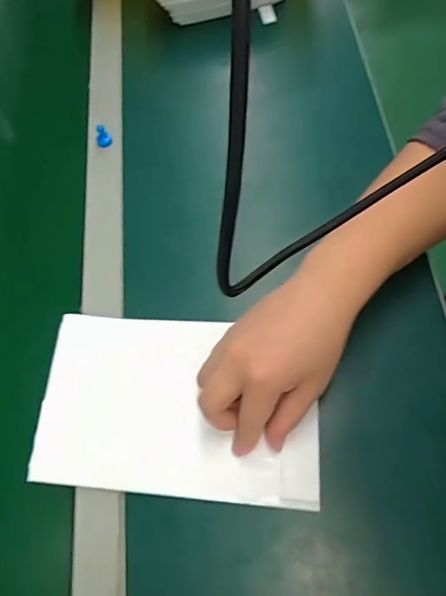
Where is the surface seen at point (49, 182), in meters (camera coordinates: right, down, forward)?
(-0.377, -0.250, 0.983)

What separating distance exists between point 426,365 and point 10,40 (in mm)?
763

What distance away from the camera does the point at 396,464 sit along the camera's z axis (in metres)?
0.39

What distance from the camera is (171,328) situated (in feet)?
1.41

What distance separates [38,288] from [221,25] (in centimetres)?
47.6

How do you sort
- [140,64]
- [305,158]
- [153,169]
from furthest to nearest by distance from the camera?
[305,158]
[153,169]
[140,64]

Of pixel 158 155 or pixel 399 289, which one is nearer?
pixel 399 289

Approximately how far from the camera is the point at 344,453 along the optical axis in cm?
40.4

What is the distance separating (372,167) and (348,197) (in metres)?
0.08

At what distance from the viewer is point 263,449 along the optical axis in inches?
15.05

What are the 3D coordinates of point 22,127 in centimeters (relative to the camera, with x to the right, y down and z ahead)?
(-39.1, -33.0, 87.7)

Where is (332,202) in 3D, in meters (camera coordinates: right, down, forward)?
(0.258, -0.227, 1.130)

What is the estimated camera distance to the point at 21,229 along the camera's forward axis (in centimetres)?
72.7

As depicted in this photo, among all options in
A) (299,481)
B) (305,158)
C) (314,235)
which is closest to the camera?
(314,235)

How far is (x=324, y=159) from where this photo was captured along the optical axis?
1.05m

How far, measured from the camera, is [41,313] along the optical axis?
2.472 ft

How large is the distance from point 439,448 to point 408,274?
0.14 meters

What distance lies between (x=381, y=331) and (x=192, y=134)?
15.63 inches

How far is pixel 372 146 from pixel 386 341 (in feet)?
2.58

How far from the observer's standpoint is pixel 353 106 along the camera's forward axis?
98.0 cm

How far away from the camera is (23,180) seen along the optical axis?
95.3 centimetres

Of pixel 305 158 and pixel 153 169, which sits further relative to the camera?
pixel 305 158

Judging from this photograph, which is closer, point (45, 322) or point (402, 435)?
point (402, 435)
